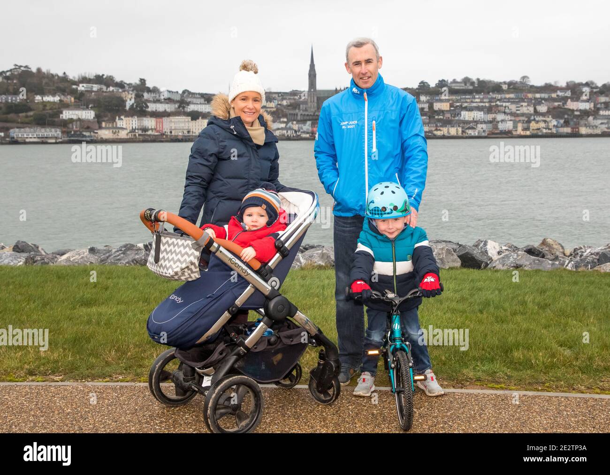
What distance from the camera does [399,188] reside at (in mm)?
4324

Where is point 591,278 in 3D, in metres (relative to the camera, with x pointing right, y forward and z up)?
(3.89, 9.09, -0.56)

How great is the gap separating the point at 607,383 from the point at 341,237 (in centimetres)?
215

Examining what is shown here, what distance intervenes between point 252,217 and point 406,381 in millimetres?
1352

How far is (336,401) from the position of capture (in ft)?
14.7

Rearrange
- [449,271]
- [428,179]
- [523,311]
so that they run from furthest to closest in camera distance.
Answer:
[428,179] > [449,271] > [523,311]

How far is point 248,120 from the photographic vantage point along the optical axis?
4465mm

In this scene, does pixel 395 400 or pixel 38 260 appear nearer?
pixel 395 400

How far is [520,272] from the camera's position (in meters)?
9.80

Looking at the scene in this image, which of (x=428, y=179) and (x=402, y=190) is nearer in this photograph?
(x=402, y=190)

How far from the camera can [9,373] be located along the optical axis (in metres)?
5.05

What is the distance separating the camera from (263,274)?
4023 mm

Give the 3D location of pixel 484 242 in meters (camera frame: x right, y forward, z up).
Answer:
(4.25, 15.94, -0.12)

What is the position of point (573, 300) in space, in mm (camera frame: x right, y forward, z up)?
(2891, 7230, -683)

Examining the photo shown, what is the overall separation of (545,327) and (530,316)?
14.8 inches

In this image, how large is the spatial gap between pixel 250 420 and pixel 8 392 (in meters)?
1.80

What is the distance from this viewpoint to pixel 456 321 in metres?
6.36

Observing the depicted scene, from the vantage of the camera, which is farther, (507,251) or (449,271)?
(507,251)

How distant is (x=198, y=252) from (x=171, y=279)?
0.71 ft

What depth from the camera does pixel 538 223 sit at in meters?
25.9

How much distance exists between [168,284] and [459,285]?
3603 mm

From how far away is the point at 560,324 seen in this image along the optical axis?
623cm
